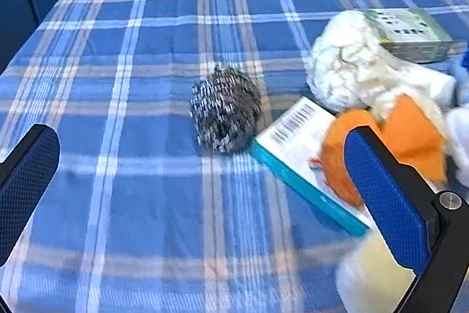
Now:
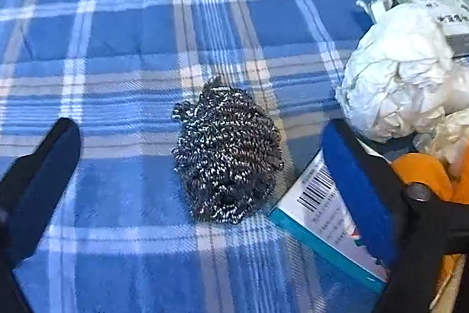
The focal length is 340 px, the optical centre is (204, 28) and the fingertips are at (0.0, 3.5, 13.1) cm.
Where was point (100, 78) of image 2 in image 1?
[143, 67]
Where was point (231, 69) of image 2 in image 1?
[236, 65]
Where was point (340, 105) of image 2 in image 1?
[310, 87]
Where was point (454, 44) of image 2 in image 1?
[408, 49]
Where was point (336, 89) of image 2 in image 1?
[308, 78]
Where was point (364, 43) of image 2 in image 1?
[320, 38]
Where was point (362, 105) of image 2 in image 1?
[319, 81]
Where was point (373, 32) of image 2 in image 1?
[325, 31]
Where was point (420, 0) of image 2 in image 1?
[383, 19]
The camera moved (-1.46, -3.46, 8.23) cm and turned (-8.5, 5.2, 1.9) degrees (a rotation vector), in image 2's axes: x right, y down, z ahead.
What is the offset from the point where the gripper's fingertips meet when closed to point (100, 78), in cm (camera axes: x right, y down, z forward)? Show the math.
Match in image 1: (143, 67)
Lens distortion: small
Corrected for the turn = (143, 67) rotated by (8.5, -5.2, -1.9) degrees = (112, 19)
Parallax in y = 19 - 78 = -59 px
Pixels from centre = 19 - 28 = -9 px
Depth = (focal length · move down - pixels from centre · move ahead) / parallax = (340 · (-3.46) - (-9) · 8.23) / (-59) = (-1176.4 - (-74.07)) / (-59) = -1102.33 / (-59) = 18.7 cm
Right of the camera ≈ -6.0 cm
Down from the camera ≈ 2.8 cm
From the fingertips = (right, down, depth) - fingertips = (-6.0, 2.8, 18.7) - (0.0, 3.5, 13.1) = (-6.0, -0.7, 5.6) cm
Between the fingers? no
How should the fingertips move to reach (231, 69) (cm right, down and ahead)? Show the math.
Match in image 1: (236, 65)
Lens distortion: small
Corrected for the turn = (236, 65) rotated by (8.5, -5.2, -1.9) degrees = (205, 14)
Parallax in y = 14 - 69 = -55 px
Pixels from centre = 14 - 28 = -14 px
Depth = (focal length · move down - pixels from centre · move ahead) / parallax = (340 · (-3.46) - (-14) · 8.23) / (-55) = (-1176.4 - (-115.22)) / (-55) = -1061.18 / (-55) = 19.3 cm
Right of the camera = (x - centre x) · depth / focal length = (231 - 204) · 19.3 / 340 = 1.5 cm
Down from the camera = (y - centre y) · depth / focal length = (69 - 28) · 19.3 / 340 = 2.3 cm
From the fingertips = (right, down, depth) - fingertips = (1.5, 2.3, 19.3) - (0.0, 3.5, 13.1) = (1.5, -1.2, 6.2) cm
Between the fingers? no
